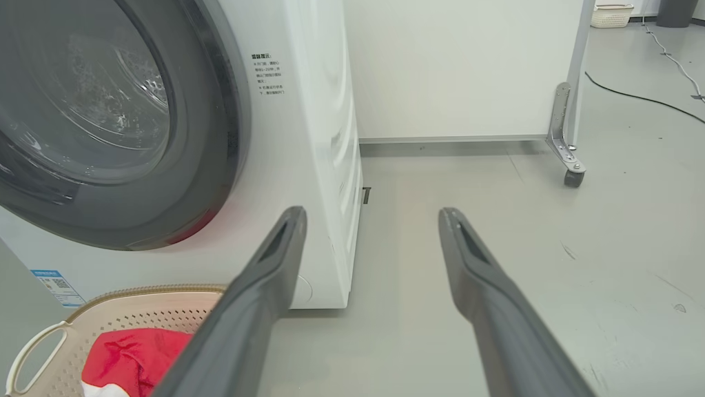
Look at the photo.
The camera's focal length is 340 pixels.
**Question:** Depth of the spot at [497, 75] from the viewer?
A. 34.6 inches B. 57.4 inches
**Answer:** A

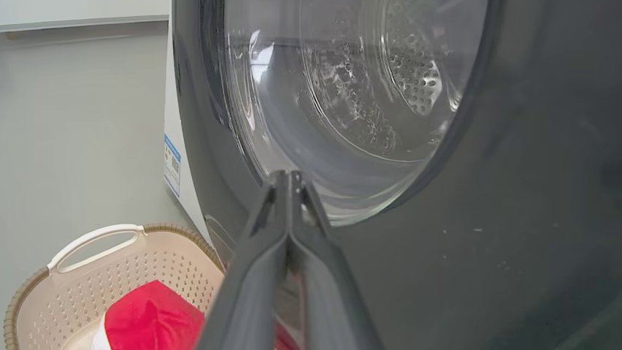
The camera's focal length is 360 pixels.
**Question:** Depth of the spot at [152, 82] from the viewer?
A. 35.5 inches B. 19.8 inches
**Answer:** A

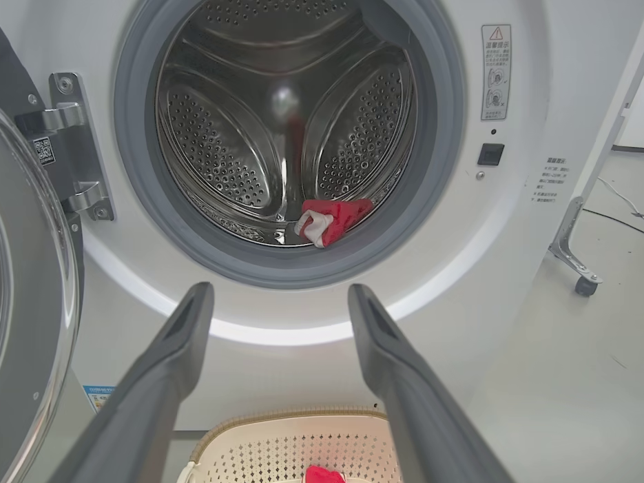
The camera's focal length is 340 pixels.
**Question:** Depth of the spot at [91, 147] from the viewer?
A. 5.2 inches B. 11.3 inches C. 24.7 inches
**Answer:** B

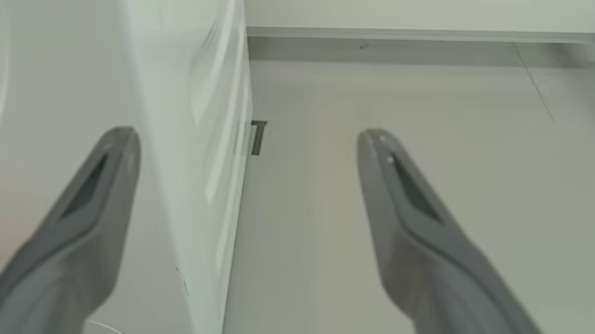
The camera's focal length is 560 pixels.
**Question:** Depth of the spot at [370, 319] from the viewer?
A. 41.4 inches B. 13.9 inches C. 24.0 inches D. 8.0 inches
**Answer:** C

